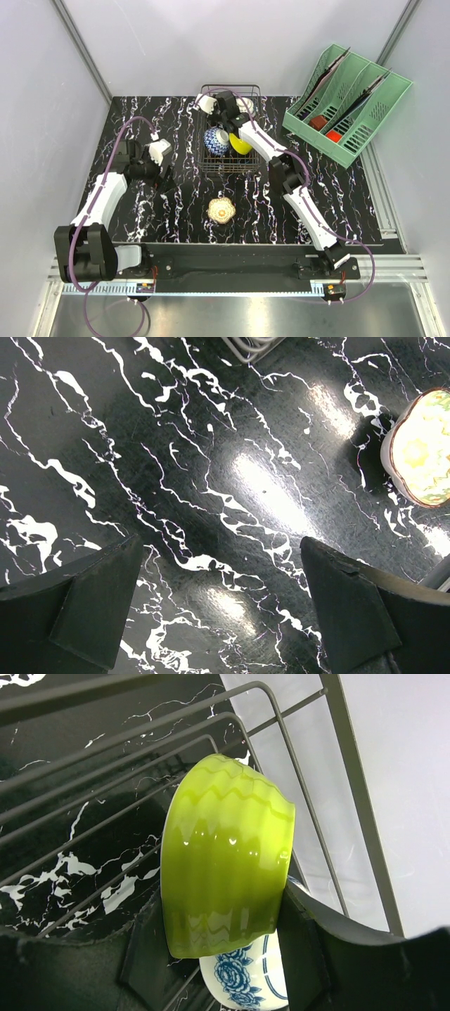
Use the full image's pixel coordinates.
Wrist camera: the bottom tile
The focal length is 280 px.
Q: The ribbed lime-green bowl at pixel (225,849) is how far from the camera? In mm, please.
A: Somewhere near 104 mm.
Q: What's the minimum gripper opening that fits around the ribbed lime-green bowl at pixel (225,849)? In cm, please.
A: Around 5.2 cm across.
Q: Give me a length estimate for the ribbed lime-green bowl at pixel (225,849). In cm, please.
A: 8.9 cm.
